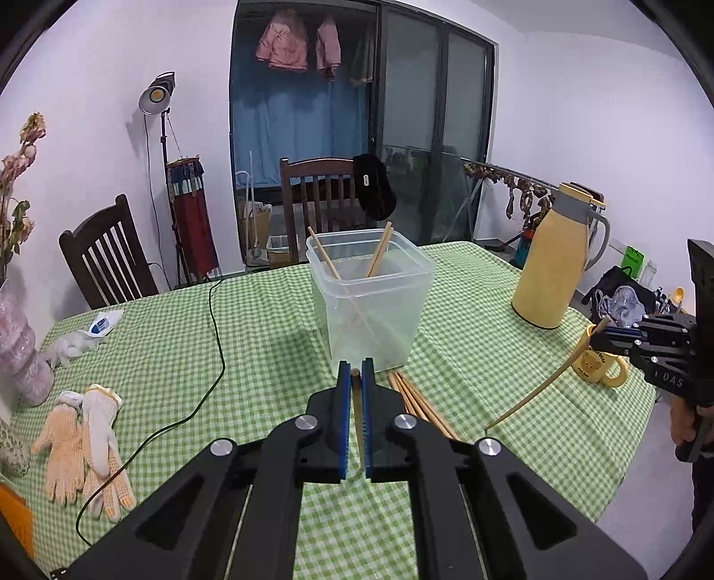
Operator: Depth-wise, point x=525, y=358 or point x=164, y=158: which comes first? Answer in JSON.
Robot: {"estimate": "point x=525, y=358"}
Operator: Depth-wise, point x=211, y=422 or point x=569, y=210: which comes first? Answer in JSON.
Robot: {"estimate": "point x=211, y=422"}
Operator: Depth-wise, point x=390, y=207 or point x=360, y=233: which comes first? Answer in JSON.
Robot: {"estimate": "point x=360, y=233"}
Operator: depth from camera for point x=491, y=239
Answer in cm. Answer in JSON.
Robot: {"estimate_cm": 280.8}
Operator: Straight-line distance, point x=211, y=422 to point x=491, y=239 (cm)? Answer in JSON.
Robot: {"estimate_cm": 318.2}
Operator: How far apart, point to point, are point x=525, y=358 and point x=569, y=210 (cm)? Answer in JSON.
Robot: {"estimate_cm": 30.2}
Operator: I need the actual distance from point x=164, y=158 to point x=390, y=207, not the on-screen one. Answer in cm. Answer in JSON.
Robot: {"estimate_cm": 129.6}
